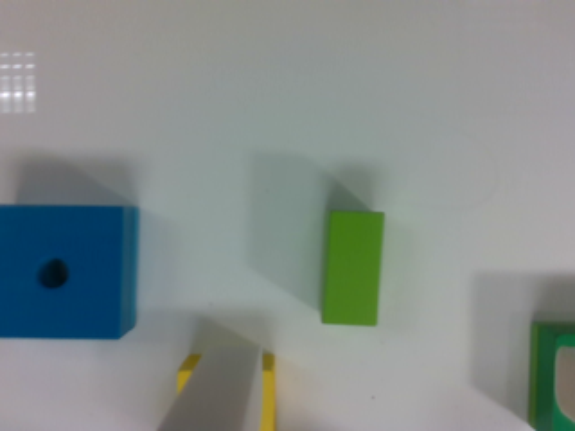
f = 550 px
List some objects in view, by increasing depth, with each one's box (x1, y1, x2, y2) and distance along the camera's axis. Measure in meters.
green rectangular block: [322, 212, 385, 325], 0.286 m
green rectangular block: [528, 321, 575, 431], 0.296 m
yellow block: [178, 354, 275, 431], 0.304 m
blue block with hole: [0, 205, 138, 339], 0.310 m

